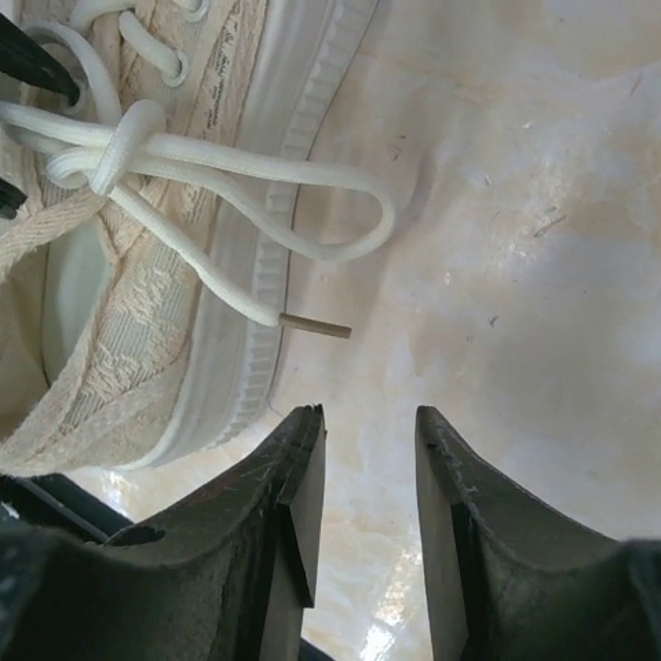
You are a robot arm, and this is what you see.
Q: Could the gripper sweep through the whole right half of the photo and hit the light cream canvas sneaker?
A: no
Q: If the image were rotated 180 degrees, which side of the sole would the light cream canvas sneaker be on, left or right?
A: right
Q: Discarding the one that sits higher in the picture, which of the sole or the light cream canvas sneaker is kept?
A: the light cream canvas sneaker
